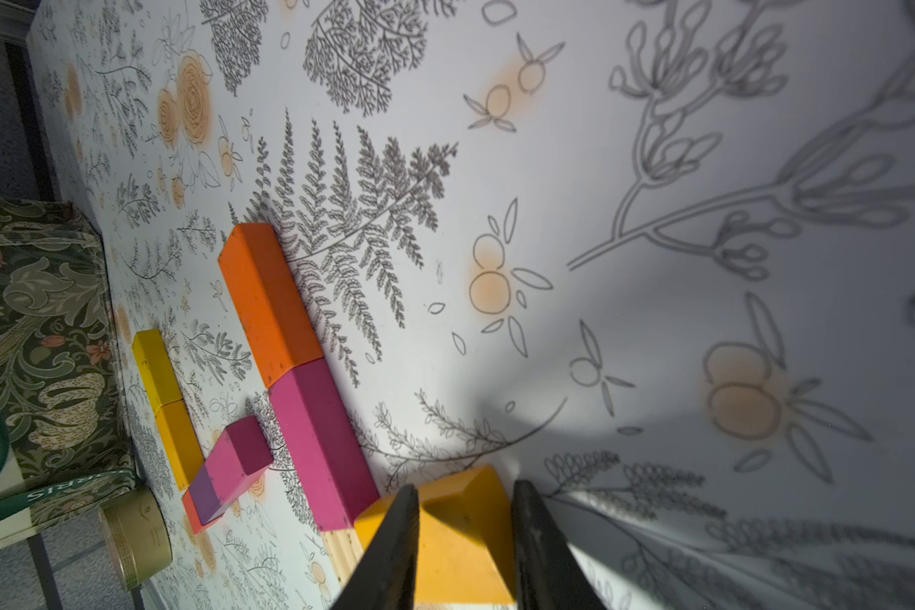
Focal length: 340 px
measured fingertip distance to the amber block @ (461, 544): 1 cm.
